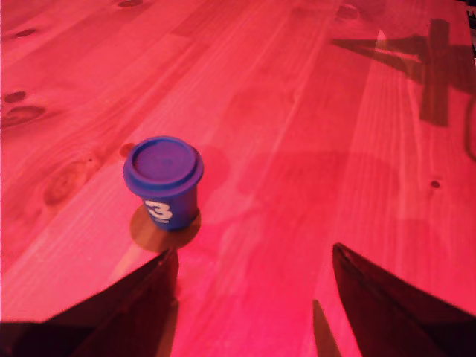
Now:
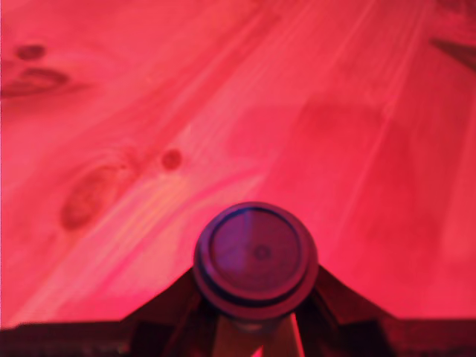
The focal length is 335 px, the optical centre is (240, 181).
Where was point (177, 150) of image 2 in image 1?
[132, 143]
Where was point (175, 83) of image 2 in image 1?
[127, 100]
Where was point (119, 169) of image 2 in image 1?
[87, 161]
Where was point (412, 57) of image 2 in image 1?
[316, 55]
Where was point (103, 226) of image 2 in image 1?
[78, 199]
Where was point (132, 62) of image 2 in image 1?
[93, 91]
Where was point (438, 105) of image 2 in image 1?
[339, 83]
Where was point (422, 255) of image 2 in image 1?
[329, 182]
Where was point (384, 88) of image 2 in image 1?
[294, 79]
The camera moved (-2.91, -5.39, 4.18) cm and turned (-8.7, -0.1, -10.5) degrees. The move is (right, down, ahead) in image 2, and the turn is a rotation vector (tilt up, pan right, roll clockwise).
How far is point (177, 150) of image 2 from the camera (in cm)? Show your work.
Same point in image 1: (132, 143)
Lens distortion: small
Without the rotation = (132, 143) rotated by (8.7, 0.1, 10.5) degrees = (143, 71)
Disparity in y = 71 − 150 = -79 px
Pixels from centre = 71 − 181 = -110 px
Depth = (focal length × move down − pixels from centre × move ahead) / disparity = (335 × (-5.39) − (-110) × 4.18) / (-79) = (-1805.65 − (-459.8)) / (-79) = -1345.85 / (-79) = 17.0 cm
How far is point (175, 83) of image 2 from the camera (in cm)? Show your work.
Same point in image 1: (127, 100)
Lens distortion: small
Without the rotation = (127, 100) rotated by (8.7, 0.1, 10.5) degrees = (144, 23)
Disparity in y = 23 − 83 = -60 px
Pixels from centre = 23 − 181 = -158 px
Depth = (focal length × move down − pixels from centre × move ahead) / disparity = (335 × (-5.39) − (-158) × 4.18) / (-60) = (-1805.65 − (-660.44)) / (-60) = -1145.21 / (-60) = 19.1 cm
